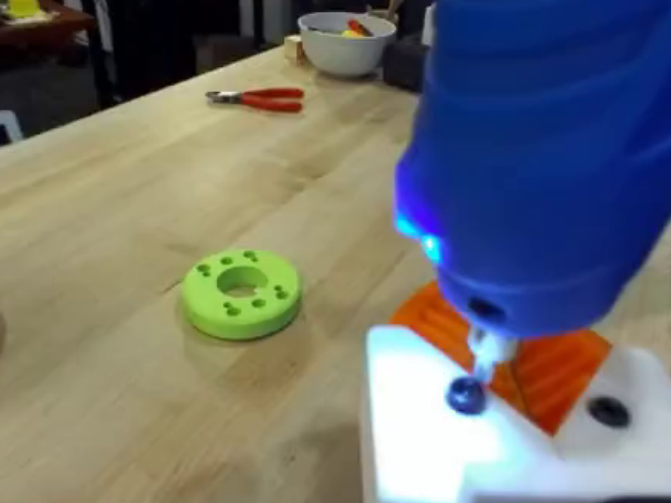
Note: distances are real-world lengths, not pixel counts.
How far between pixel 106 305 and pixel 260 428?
0.165 metres

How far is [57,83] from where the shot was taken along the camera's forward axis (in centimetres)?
329.4

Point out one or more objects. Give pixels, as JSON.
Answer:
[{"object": "small dark screw", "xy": [466, 395]}, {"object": "holder", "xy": [528, 450]}]

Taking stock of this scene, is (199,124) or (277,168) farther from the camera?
(199,124)

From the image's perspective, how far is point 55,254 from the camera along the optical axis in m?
0.467

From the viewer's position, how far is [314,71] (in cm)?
90.5

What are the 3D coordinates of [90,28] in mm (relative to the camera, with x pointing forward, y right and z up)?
(1505, -652, 595)

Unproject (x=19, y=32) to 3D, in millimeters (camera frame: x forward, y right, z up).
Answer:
(1369, -767, 530)

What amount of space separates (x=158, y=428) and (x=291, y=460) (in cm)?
8.3

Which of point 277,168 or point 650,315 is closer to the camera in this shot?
point 650,315

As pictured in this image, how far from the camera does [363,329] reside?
0.414 meters

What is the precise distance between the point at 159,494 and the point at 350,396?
0.418ft

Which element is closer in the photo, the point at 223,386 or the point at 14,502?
the point at 14,502

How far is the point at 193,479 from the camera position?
0.308 m

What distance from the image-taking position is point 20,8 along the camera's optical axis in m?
1.437

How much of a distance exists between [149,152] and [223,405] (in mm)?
377

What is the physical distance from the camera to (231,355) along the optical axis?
0.386 m

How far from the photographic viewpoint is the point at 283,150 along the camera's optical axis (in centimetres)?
65.7
